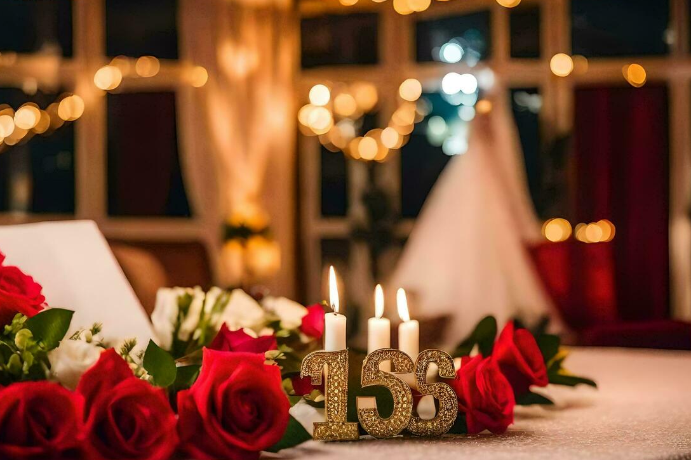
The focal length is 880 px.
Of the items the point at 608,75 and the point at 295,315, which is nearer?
the point at 295,315

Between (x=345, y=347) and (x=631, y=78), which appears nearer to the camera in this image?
(x=345, y=347)

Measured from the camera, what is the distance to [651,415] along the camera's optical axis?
1.15 m

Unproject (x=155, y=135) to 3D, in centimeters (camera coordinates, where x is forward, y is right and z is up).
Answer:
(554, -119, 59)

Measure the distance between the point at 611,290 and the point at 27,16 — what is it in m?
3.56

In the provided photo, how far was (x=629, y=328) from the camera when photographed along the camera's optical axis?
3.86 m

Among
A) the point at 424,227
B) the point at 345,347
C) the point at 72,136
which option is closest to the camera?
the point at 345,347

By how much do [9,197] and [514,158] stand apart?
114 inches

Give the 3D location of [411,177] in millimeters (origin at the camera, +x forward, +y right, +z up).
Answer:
(5968, 443, 355)

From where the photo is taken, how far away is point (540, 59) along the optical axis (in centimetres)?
556

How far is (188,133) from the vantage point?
537 centimetres

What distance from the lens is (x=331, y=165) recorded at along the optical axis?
6.03 metres

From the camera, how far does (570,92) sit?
5.44m

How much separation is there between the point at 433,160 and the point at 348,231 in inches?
31.4

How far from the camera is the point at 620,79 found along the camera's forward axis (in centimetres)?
534

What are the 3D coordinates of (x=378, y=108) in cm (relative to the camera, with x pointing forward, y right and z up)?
(592, 22, 81)

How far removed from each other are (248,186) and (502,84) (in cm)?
172

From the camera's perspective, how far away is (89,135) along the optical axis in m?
5.24

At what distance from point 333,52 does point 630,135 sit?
6.56ft

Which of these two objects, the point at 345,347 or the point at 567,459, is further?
the point at 345,347

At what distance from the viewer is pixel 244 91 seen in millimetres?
5492

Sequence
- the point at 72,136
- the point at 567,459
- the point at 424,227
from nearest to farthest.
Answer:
the point at 567,459 < the point at 424,227 < the point at 72,136

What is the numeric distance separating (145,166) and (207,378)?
485cm
